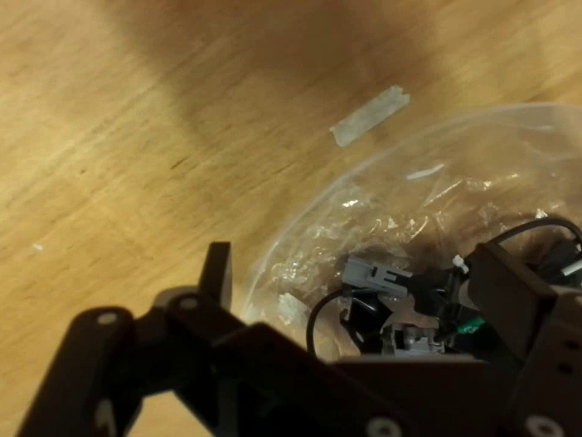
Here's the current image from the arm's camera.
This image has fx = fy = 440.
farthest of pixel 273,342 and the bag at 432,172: bag at 432,172
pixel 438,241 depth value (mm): 278
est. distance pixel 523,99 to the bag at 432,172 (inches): 2
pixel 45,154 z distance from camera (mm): 220
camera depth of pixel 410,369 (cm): 9
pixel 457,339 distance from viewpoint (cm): 26
